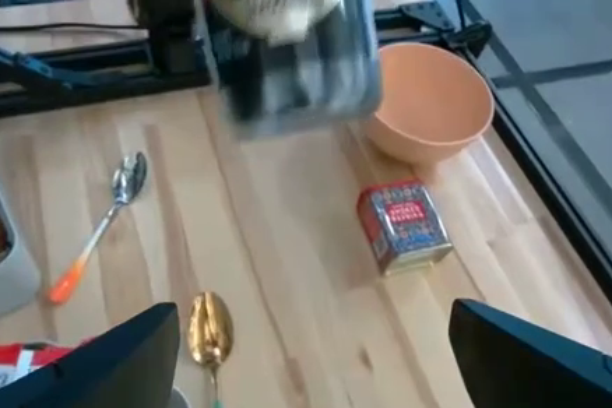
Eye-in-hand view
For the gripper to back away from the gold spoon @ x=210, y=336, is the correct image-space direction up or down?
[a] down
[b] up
[b]
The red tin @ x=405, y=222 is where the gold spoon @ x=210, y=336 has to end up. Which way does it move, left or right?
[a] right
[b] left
[a]
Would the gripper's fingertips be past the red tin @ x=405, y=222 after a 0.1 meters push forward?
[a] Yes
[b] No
[b]
